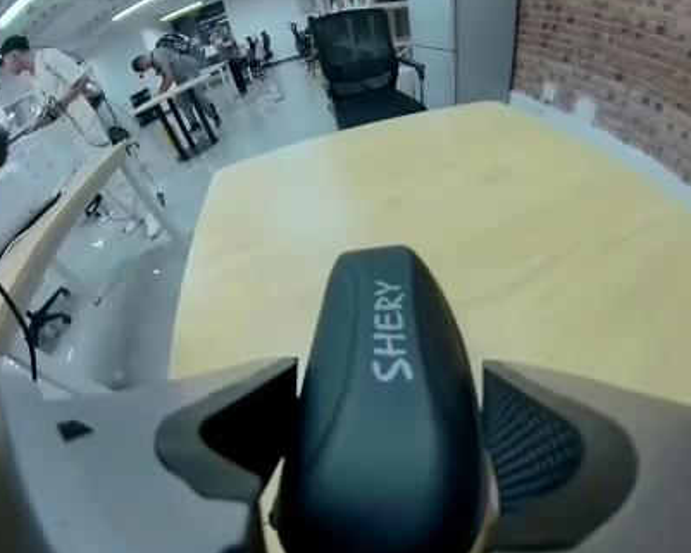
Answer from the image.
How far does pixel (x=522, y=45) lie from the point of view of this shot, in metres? approx. 1.014 m
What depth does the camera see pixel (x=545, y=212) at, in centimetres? approx. 21.2 cm
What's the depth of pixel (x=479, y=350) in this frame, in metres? approx. 0.161 m
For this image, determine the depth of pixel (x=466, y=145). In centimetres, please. approx. 31.5 cm
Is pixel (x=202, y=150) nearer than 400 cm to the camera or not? yes
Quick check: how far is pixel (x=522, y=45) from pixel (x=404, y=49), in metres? approx. 1.495 m
